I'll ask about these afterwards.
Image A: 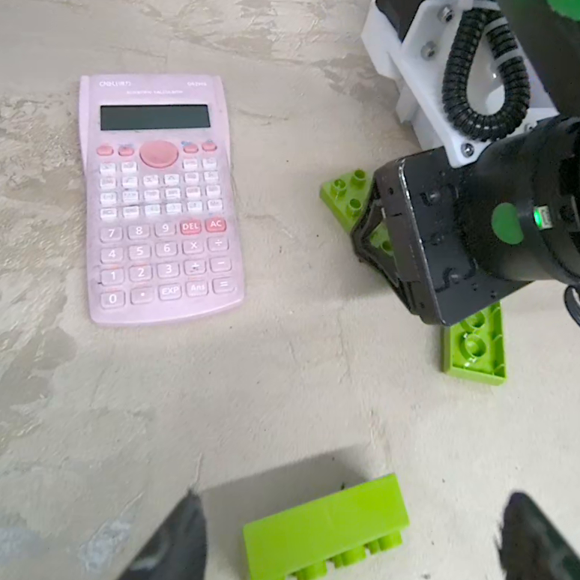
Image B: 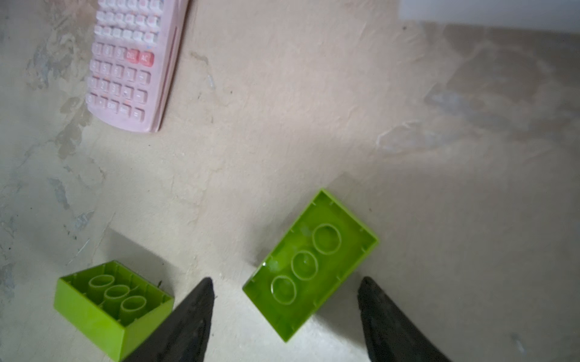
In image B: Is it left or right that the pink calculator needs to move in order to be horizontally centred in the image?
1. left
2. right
2
